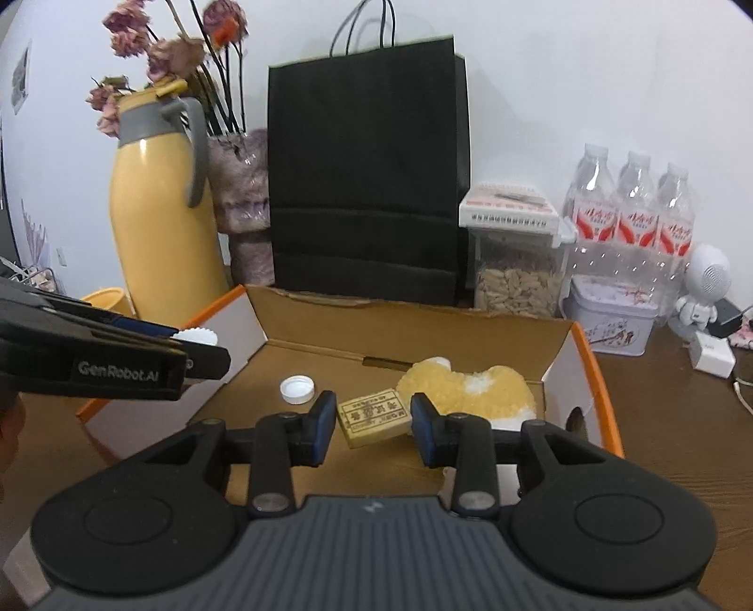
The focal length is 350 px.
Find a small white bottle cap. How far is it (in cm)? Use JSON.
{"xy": [297, 389], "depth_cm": 29.8}
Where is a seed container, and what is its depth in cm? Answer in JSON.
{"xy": [516, 263], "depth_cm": 35.1}
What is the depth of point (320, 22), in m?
0.380
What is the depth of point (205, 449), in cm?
7.2
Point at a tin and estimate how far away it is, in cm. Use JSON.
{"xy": [612, 325], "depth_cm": 32.2}
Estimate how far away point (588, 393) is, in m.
0.201
